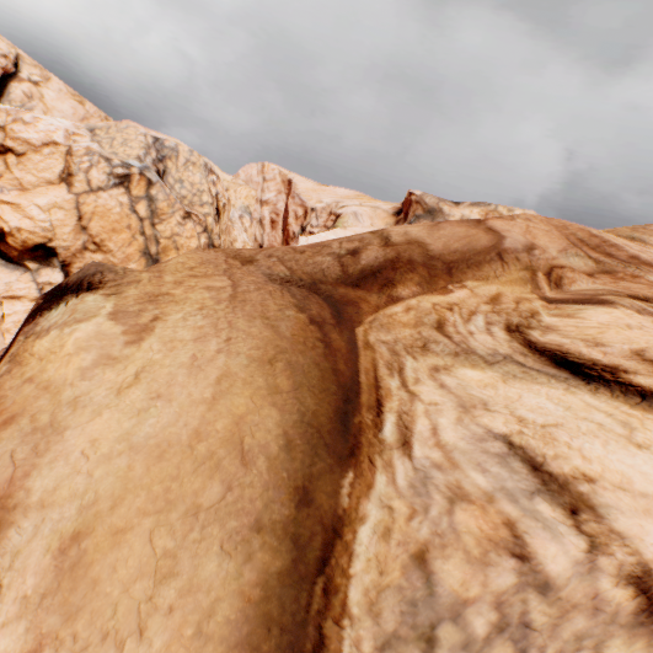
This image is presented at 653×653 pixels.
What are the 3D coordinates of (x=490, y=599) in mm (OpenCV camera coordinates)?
(853, 1431, 2146)

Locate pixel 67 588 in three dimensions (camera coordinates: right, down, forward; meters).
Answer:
(-1.22, 1.22, 1.81)

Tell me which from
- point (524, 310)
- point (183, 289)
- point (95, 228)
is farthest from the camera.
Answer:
point (95, 228)

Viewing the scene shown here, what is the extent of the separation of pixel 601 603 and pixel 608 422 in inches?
57.0

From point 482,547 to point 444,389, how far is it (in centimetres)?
158

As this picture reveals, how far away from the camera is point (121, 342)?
2.98 metres

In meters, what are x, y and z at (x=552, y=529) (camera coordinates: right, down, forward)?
(1.31, 1.18, 2.39)

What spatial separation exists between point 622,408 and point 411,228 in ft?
14.9

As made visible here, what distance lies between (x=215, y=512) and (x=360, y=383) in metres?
1.67

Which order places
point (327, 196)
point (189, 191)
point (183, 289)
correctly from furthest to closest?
point (327, 196)
point (189, 191)
point (183, 289)

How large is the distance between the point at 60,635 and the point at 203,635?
24.2 inches

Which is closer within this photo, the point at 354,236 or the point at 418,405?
the point at 418,405

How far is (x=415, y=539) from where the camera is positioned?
2379mm

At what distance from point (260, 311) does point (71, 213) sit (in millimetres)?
27959

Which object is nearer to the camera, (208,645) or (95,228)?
(208,645)

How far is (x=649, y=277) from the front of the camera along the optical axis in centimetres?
645

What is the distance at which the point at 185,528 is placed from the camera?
205 cm

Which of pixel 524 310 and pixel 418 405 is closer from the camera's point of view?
pixel 418 405

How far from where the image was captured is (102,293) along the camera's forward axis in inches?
134

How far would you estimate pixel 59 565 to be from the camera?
1877 millimetres

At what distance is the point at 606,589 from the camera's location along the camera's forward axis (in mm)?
2172

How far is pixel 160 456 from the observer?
231 centimetres

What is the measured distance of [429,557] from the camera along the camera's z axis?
2314 mm
